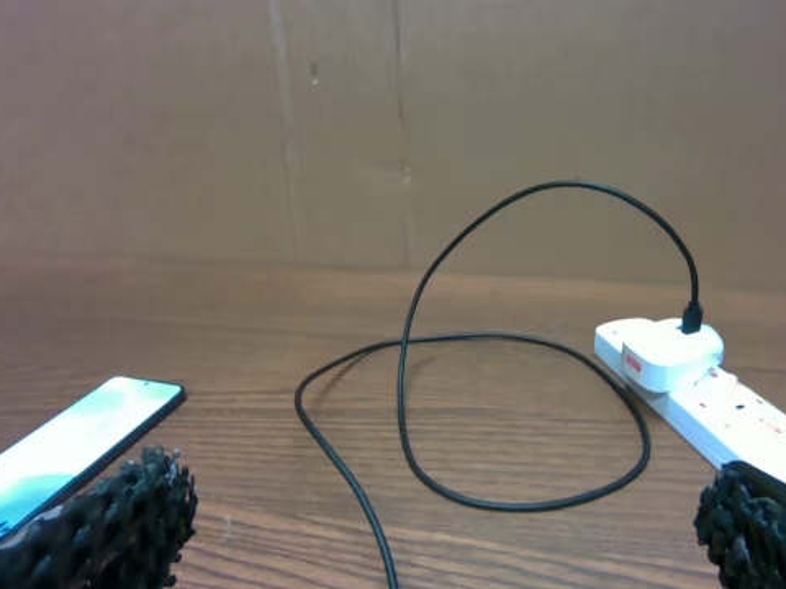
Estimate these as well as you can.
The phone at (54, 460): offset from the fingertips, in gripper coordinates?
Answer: 0.275 meters left, 0.180 meters down and 0.203 meters forward.
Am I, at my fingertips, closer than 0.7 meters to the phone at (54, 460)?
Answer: Yes.
